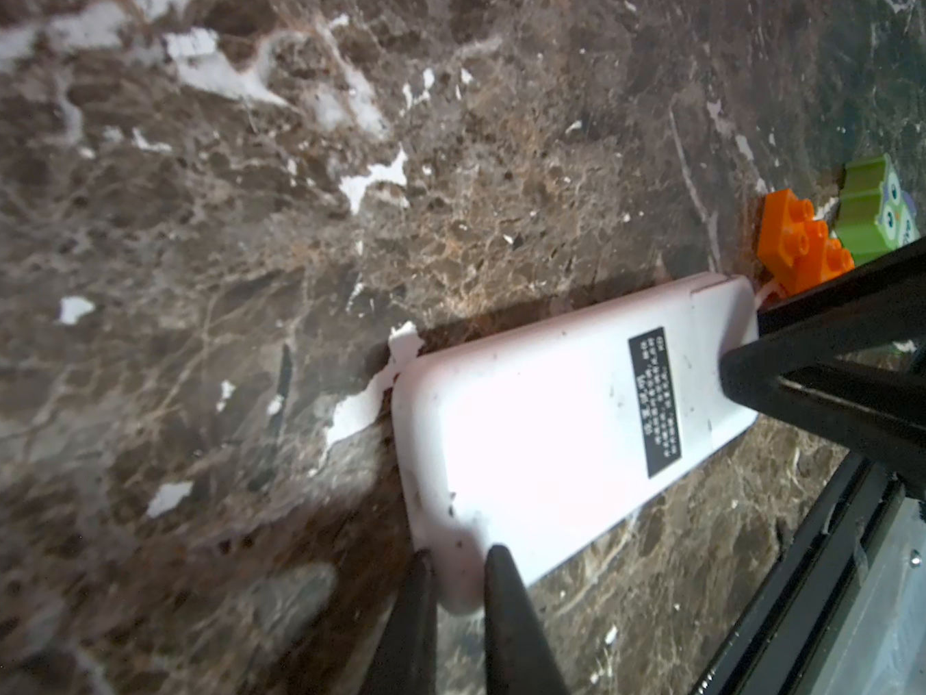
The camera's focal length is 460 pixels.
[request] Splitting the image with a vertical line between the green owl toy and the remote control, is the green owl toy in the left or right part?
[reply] Right.
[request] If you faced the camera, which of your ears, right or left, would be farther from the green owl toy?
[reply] Right.
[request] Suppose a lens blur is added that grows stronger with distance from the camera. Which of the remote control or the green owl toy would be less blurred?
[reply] The remote control.
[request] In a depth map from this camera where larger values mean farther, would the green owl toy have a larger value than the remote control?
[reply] Yes.
